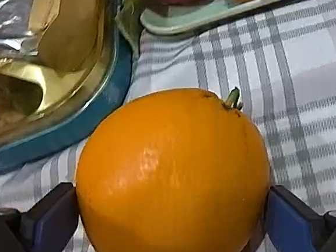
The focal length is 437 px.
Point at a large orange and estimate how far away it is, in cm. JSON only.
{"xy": [171, 187], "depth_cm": 11.6}
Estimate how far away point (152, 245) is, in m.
0.117
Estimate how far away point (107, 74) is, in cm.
23.3
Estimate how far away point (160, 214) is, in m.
0.116
